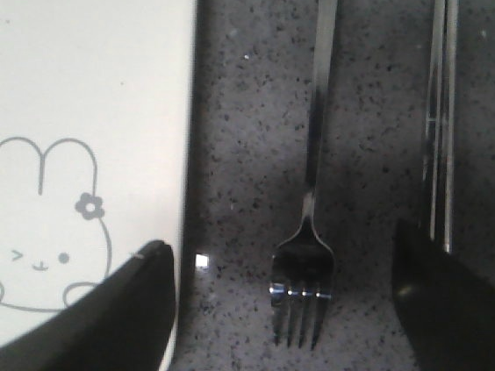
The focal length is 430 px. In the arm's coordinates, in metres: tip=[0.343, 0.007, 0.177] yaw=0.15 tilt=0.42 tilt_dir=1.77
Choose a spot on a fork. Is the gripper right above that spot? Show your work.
Fork: pixel (303, 267)
Where the gripper would land: (291, 238)
Offset right in the picture ≈ 0.004 m
Offset up in the picture ≈ -0.012 m
Picture right, in the arm's axes = (cos(yaw), sin(yaw)) = (cos(0.15), sin(0.15)) = (0.989, 0.149)
Picture up, in the arm's axes = (-sin(yaw), cos(yaw)) = (-0.149, 0.989)
Move = offset right * picture right + offset up * picture up = 0.004 * (0.989, 0.149) + (-0.012) * (-0.149, 0.989) = (0.006, -0.011) m
Target = tip + move = (0.343, 0.007) + (0.006, -0.011) = (0.349, -0.004) m
Distance to move = sqrt(0.006^2 + (-0.011)^2) = 0.013 m
Lined up (within 0.02 m)? 0.013 < 0.02, so yes
